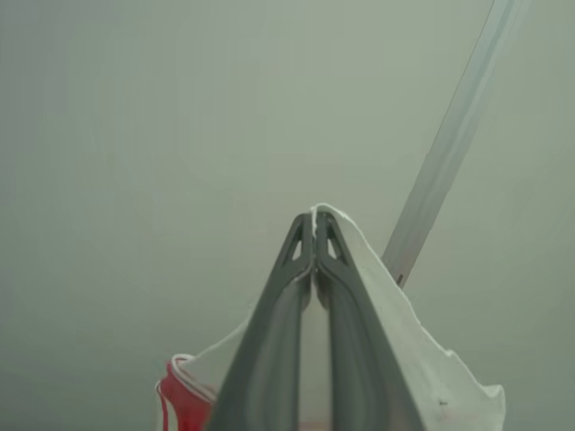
(1) How far does the camera sit from point (230, 233)?
a: 262 mm
b: 429 mm
Solution: b
(2) How far does the camera sit from point (517, 17)?
a: 424 mm
b: 265 mm
Solution: a
(3) How far does the camera sit from point (569, 279)?
a: 377 mm
b: 1038 mm
c: 625 mm
d: 1721 mm
Solution: c
(4) How far does the camera sit from point (172, 84)?
a: 242 mm
b: 364 mm
c: 161 mm
Solution: b
(5) How far does the camera sit from point (118, 380)?
a: 210 mm
b: 445 mm
Solution: b
(6) How far does the camera sit from point (450, 66)?
a: 441 mm
b: 300 mm
c: 204 mm
Solution: a
(7) From the camera, how far is point (43, 196)?
a: 362 mm
b: 1640 mm
c: 770 mm
d: 170 mm
Solution: a
(8) Now find how far point (172, 84) is from point (230, 233).
a: 209 mm
b: 313 mm
Solution: a
